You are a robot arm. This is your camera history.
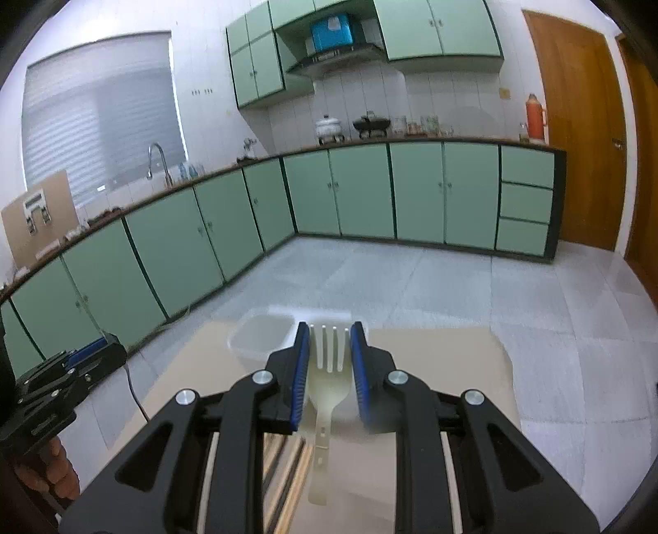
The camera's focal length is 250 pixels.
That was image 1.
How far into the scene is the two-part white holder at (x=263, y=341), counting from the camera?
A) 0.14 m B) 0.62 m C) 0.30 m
C) 0.30 m
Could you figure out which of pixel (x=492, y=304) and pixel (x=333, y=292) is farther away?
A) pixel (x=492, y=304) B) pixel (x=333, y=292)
B) pixel (x=333, y=292)
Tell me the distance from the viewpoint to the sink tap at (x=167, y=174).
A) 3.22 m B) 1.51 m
B) 1.51 m
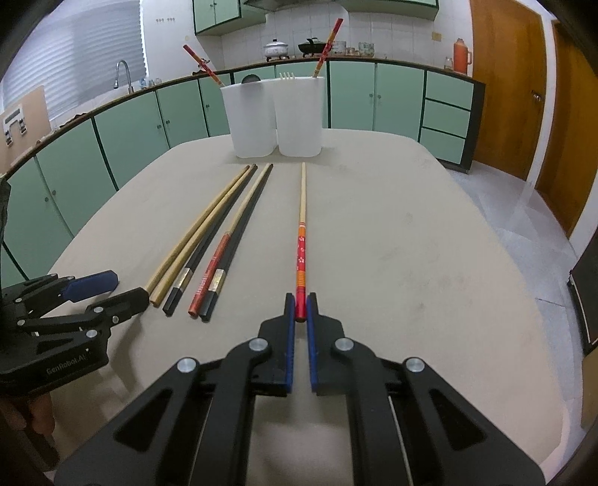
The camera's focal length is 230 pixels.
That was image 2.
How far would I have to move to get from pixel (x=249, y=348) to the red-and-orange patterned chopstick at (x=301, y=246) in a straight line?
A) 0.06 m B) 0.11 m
B) 0.11 m
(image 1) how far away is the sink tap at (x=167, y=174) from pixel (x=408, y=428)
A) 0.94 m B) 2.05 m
B) 2.05 m
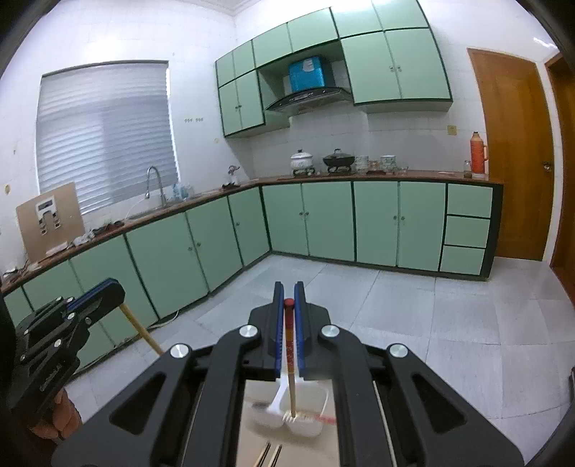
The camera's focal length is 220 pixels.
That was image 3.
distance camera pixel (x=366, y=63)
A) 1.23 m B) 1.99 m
A) 1.23 m
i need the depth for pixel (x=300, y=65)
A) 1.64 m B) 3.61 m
A) 1.64 m
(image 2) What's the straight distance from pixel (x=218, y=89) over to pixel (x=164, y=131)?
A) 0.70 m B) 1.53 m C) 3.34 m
A) 0.70 m
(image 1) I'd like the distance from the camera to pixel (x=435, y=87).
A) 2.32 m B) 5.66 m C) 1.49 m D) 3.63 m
C) 1.49 m
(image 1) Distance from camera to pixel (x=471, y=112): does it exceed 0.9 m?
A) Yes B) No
A) Yes
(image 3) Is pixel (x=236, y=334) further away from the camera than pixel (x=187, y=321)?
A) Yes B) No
B) No
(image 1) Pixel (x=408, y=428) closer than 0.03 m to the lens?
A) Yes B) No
B) No
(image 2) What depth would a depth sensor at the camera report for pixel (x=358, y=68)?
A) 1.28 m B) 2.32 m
A) 1.28 m
